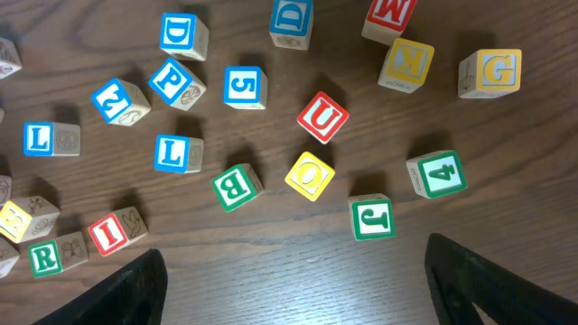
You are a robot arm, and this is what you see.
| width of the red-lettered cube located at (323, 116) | 1.2 inches |
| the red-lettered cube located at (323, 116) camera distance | 9.0 inches |
